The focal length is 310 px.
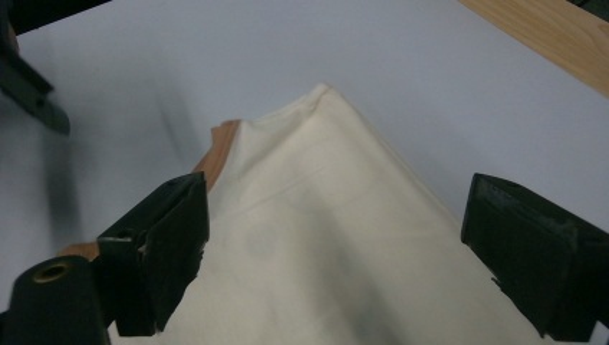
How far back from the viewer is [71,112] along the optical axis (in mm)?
271

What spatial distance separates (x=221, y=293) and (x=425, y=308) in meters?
0.110

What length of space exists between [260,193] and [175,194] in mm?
125

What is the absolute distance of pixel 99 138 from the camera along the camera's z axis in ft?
0.822

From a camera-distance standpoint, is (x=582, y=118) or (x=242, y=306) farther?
(x=582, y=118)

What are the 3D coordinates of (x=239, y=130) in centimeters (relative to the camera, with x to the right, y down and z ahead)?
(-4.8, -3.2, 23.5)

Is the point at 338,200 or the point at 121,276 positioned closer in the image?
the point at 121,276

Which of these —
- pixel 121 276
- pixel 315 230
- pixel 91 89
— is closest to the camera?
pixel 121 276

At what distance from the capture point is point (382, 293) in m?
0.165

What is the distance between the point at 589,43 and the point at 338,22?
0.211 m

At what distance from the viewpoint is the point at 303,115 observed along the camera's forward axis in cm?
23.4

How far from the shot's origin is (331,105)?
0.236 m

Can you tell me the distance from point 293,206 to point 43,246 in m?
0.170

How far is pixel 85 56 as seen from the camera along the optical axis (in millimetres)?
311

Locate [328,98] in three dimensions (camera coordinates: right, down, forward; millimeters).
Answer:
(19, -57, 240)

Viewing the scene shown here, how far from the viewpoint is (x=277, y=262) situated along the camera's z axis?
0.594 ft

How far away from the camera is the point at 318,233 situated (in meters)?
0.186
